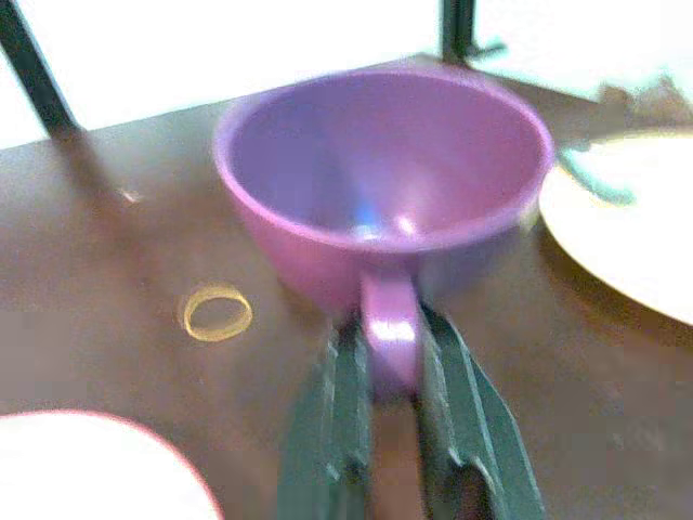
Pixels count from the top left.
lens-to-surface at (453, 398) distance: 7.4 cm.
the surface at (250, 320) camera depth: 25.3 cm.
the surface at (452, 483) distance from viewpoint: 6.6 cm.
